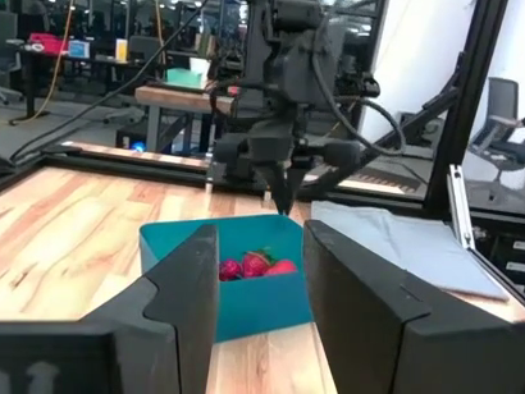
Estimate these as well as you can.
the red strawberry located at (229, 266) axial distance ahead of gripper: 305 millimeters
